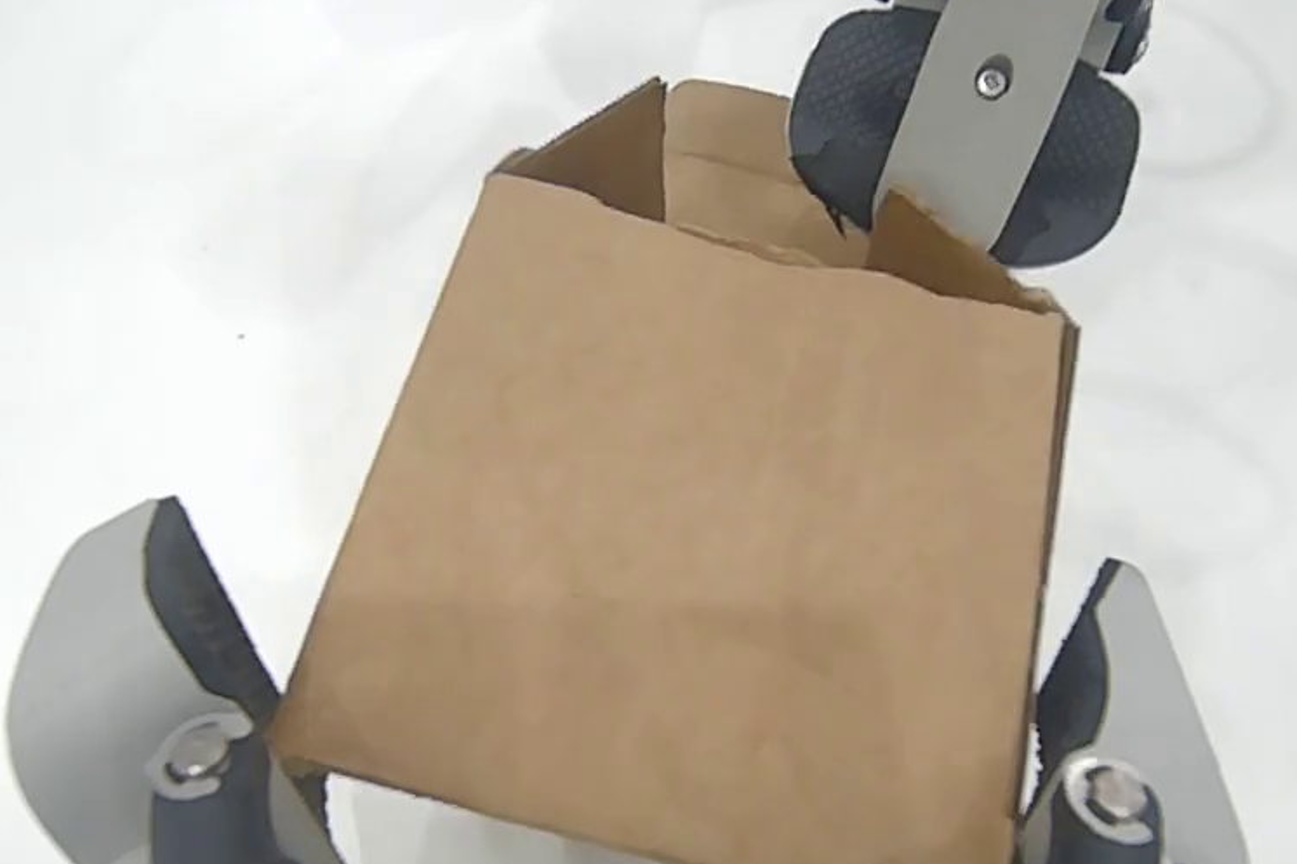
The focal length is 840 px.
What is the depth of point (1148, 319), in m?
0.21
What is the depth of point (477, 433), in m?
0.10
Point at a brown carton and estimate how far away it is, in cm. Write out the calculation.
Location: (694, 555)
Edge pixels: (401, 393), (1044, 569)
Span in the image = √((1044 - 401)² + (569 - 393)²) = 667 px
Actual span ≈ 8.2 cm
Distance = focal length × actual span / span in the image = 840 × 8.2 / 667 = 10.3 cm
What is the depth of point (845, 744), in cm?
9.2
